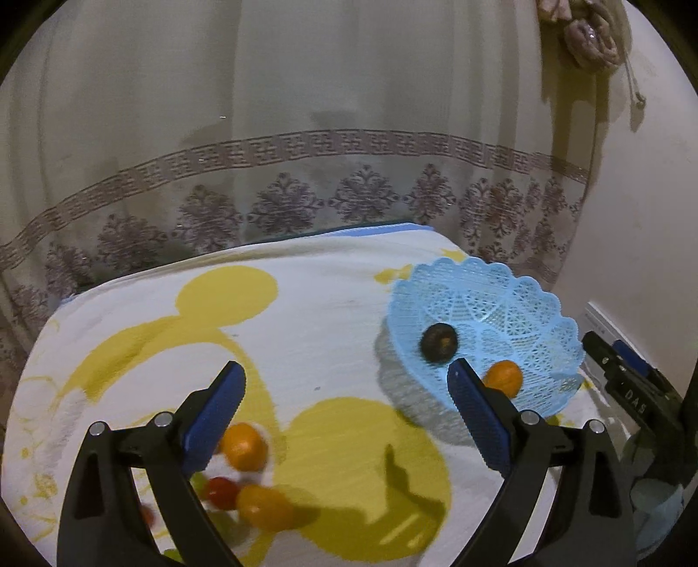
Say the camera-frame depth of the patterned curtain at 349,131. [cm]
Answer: 42.0 cm.
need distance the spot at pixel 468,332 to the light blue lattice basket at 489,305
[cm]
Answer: 5.1 cm.
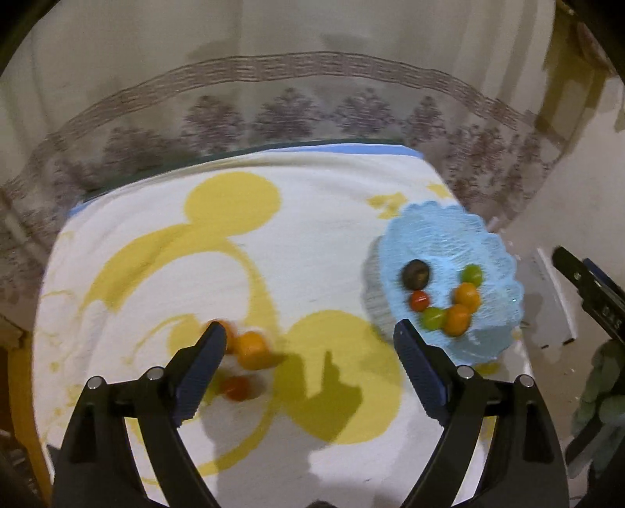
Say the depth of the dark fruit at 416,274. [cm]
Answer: 26.1 cm.
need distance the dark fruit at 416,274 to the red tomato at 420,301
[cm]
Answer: 3.3 cm.
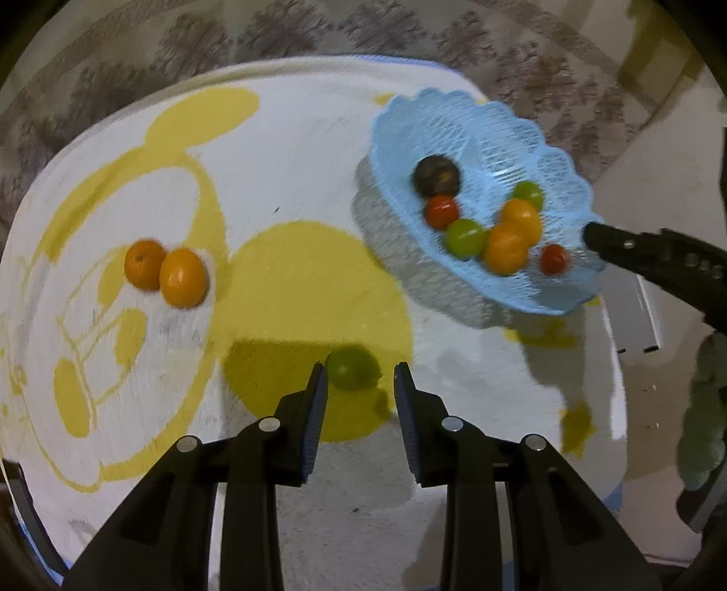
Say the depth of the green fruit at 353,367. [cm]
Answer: 16.7 cm.
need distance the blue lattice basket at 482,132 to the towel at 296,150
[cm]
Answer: 18.3 cm.
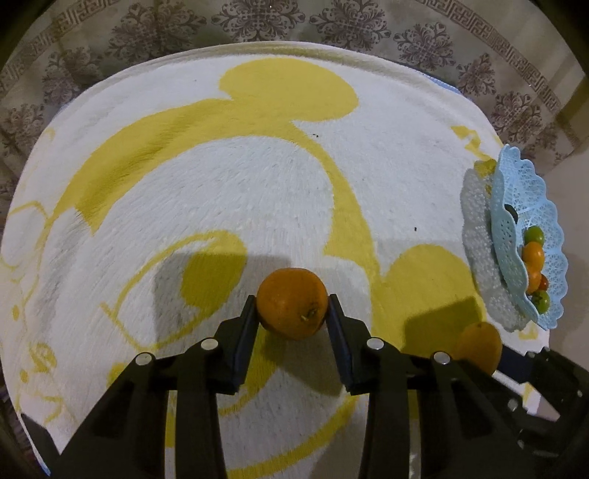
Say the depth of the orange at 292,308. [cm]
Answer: 10.2 cm.
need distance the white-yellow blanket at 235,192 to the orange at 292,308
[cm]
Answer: 9.9 cm.
